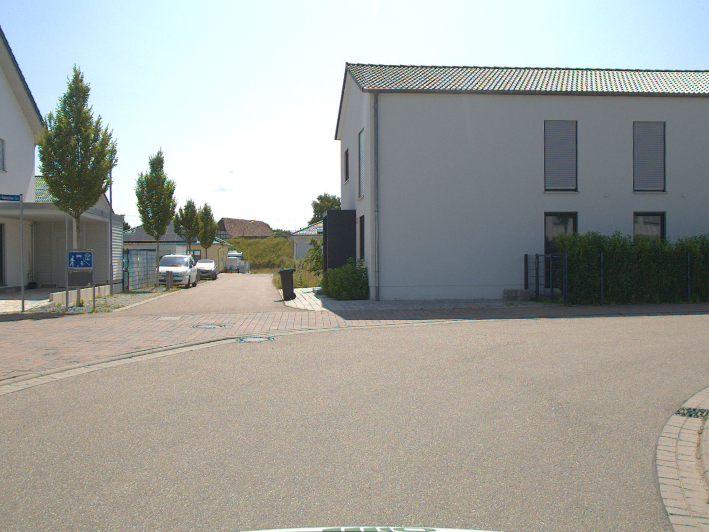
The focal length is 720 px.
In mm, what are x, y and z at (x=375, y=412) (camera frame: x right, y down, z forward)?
(206, 1395, 7179)

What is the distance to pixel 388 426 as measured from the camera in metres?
6.61

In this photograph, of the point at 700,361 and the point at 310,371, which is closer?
the point at 310,371

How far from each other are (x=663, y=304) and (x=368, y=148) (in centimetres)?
940

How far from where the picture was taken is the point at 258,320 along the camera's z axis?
1622cm

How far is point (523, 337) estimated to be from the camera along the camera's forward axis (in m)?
13.3

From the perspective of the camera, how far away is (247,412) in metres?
7.12

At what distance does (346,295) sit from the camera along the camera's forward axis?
21469 mm

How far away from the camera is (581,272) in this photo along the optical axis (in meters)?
19.0

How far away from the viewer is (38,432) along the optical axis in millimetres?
6157

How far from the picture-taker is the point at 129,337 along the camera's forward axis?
13207mm

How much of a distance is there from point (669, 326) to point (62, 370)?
461 inches

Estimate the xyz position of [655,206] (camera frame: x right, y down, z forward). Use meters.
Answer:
(9.40, -1.76, 22.49)

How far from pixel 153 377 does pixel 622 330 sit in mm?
9575

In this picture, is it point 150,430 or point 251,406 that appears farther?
point 251,406

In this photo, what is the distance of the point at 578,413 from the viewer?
7.35 m

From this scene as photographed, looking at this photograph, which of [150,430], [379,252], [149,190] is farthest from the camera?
[149,190]

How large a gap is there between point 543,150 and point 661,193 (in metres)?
4.00

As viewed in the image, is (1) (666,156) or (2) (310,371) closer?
(2) (310,371)

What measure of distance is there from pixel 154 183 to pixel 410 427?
30.0 meters

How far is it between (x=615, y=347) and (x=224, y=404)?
7474mm

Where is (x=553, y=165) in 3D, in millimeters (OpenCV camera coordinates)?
(6127, -2948, 22130)

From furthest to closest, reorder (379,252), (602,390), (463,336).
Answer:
1. (379,252)
2. (463,336)
3. (602,390)
